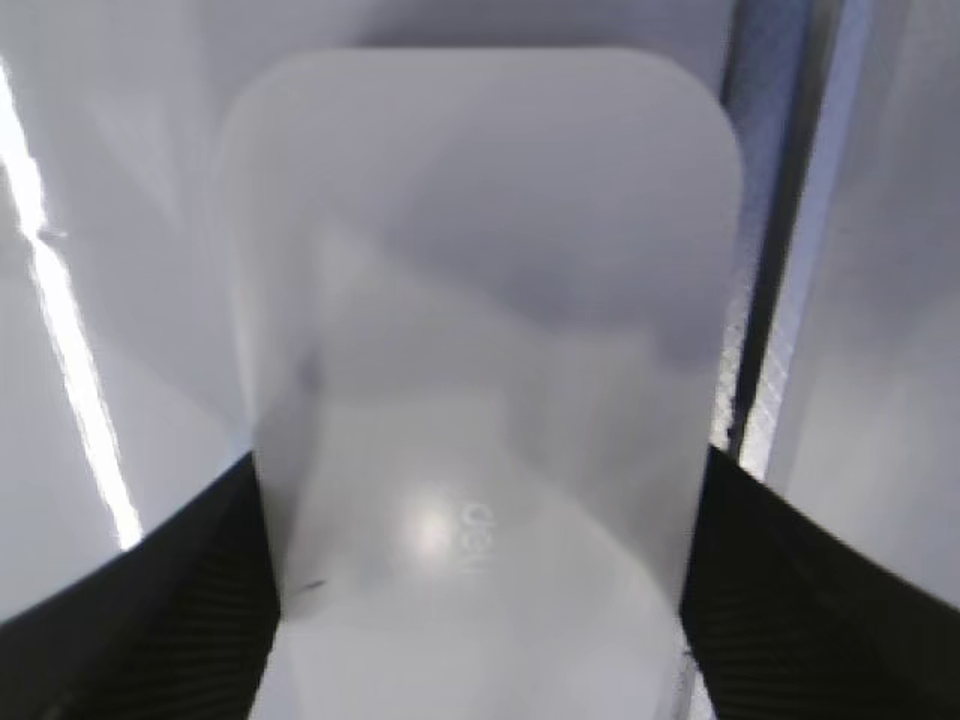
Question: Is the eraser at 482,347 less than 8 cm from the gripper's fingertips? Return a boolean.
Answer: true

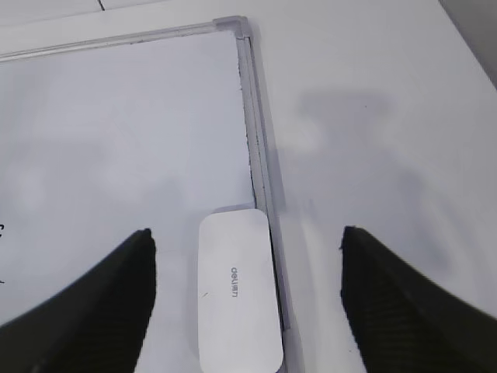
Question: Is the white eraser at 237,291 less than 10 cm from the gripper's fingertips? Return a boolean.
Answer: false

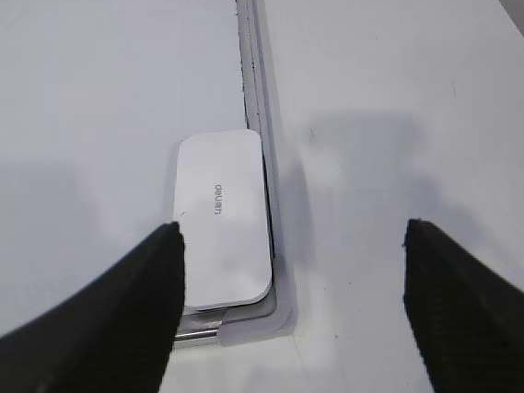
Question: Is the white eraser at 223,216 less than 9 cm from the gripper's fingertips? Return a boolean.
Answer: false

